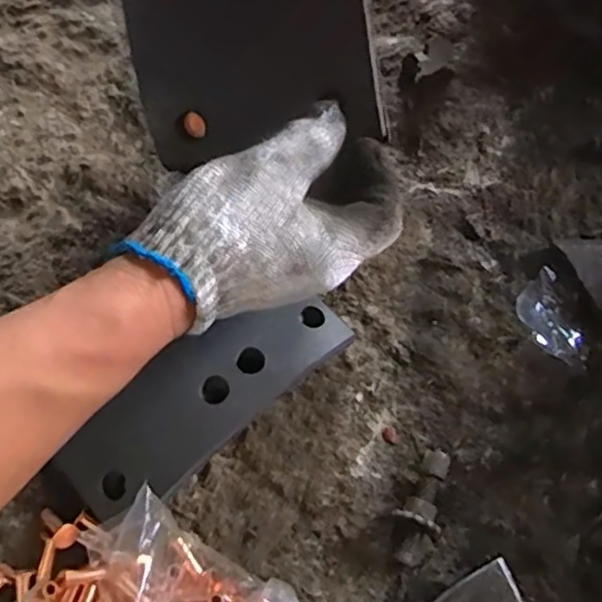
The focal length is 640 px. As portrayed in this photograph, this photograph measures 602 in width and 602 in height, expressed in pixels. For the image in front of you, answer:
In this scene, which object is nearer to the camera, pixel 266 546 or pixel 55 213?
pixel 266 546

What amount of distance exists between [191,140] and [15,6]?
27.5cm

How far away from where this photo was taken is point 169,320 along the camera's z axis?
0.284 meters

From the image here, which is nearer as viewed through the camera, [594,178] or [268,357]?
[268,357]

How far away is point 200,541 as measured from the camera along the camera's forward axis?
0.370 m

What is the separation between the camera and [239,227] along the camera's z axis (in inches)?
11.17

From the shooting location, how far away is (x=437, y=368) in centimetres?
41.0

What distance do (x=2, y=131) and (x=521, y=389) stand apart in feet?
1.341

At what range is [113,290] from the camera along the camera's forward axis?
27.6 cm

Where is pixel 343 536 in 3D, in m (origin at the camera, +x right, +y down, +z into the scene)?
(0.025, 0.138, 0.377)

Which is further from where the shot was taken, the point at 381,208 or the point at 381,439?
the point at 381,439

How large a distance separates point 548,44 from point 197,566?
45.4cm

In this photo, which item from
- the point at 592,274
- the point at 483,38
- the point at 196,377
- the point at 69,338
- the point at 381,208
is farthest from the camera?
the point at 483,38

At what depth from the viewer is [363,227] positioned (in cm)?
31.5

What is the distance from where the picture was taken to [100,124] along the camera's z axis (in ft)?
1.580

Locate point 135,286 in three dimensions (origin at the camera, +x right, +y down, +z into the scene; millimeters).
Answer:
(-71, -6, 276)

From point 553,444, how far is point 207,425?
0.213 m

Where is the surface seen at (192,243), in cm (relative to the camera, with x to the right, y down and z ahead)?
(-4.7, -2.5, 28.0)

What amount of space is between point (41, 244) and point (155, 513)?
209 mm

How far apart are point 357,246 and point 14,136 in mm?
303

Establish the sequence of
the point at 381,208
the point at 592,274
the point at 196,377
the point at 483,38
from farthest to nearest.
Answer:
the point at 483,38 > the point at 592,274 > the point at 196,377 > the point at 381,208

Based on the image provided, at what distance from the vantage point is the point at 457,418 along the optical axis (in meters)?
0.400

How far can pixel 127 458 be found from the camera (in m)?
0.363
